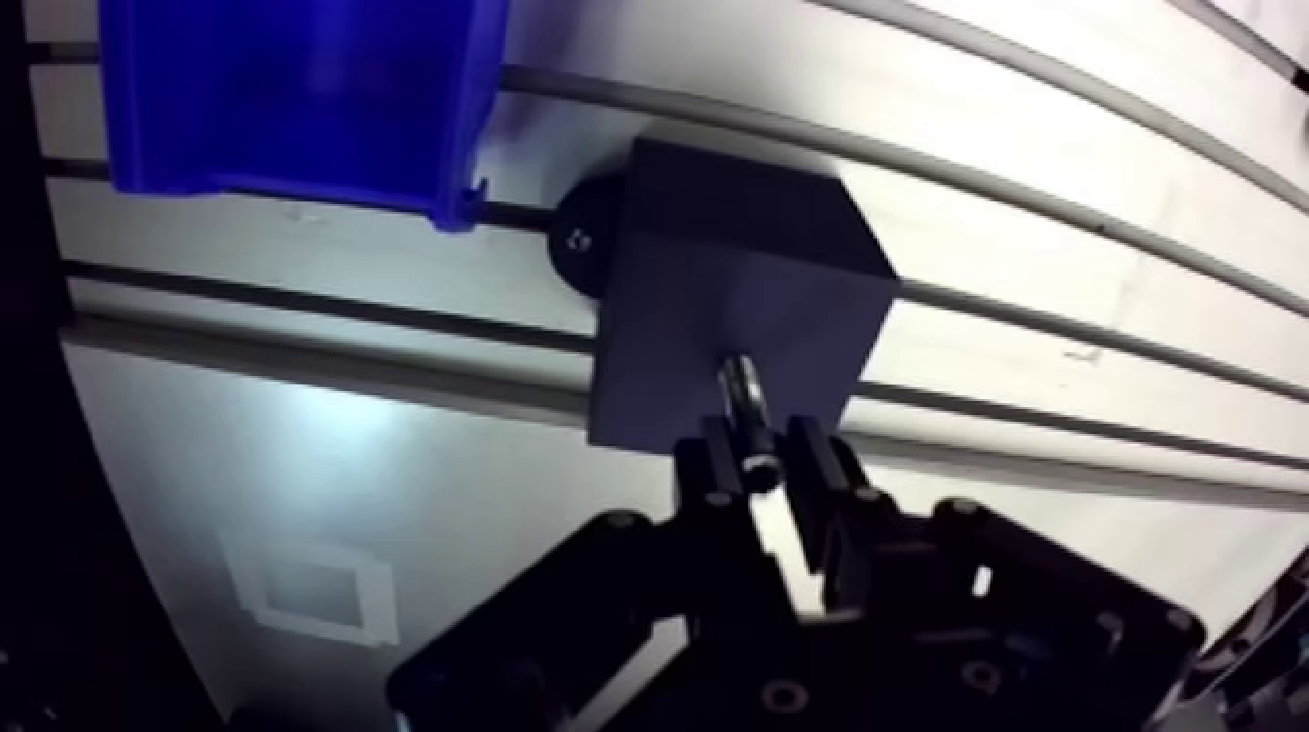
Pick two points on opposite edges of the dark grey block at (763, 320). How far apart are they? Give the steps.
Real span ≈ 7.7 cm
Endpoints: (607, 288), (874, 344)
Span in the image = √((874 − 607)² + (344 − 288)²) = 273 px
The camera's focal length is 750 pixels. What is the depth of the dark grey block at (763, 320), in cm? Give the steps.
Depth = focal length × real span / span in the image = 750 × 7.7 / 273 = 21.2 cm
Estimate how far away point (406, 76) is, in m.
0.224
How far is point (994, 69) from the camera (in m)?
0.219
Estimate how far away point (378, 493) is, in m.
0.326
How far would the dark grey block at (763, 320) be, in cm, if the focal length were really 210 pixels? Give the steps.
Depth = focal length × real span / span in the image = 210 × 7.7 / 273 = 5.9 cm
